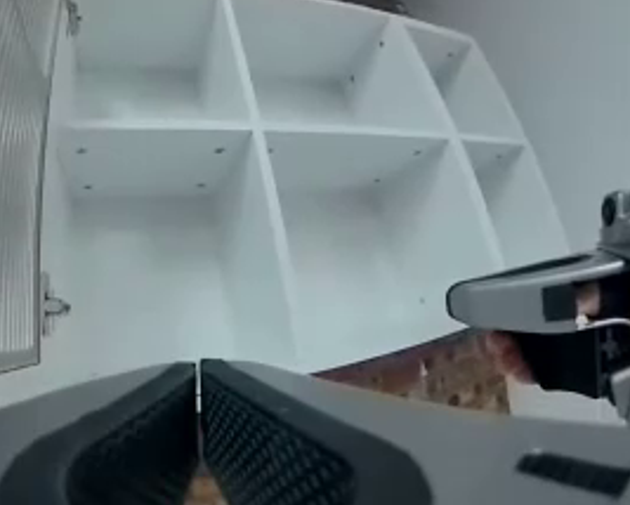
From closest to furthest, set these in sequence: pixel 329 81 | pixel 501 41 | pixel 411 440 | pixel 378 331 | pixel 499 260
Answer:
pixel 411 440
pixel 499 260
pixel 378 331
pixel 329 81
pixel 501 41

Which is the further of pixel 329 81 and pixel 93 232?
pixel 329 81

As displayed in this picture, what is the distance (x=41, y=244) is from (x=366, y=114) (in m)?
0.77

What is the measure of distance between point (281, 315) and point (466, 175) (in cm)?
43.7

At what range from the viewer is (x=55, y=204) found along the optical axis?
360mm

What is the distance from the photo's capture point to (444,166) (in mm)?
690

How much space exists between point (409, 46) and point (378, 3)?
0.83 m

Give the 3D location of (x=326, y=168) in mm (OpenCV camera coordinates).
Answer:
(25, -153, 665)

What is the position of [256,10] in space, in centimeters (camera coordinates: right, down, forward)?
(-8.7, -46.4, 58.8)

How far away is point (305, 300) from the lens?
71.1cm

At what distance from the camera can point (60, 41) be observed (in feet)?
1.05

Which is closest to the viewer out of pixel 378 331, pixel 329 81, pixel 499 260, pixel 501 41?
pixel 499 260

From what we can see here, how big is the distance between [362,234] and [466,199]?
0.23 meters

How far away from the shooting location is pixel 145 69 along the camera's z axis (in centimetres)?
64.0

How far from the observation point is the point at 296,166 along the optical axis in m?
0.62

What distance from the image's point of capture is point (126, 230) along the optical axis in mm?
559

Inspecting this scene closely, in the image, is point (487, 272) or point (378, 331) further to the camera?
point (378, 331)

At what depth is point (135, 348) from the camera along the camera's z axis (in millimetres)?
538

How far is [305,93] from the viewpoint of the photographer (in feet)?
2.76

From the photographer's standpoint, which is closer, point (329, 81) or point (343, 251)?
point (343, 251)

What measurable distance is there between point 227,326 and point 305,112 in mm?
527

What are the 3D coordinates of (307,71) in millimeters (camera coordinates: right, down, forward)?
(2, -440, 825)

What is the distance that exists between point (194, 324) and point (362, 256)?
15.10 inches
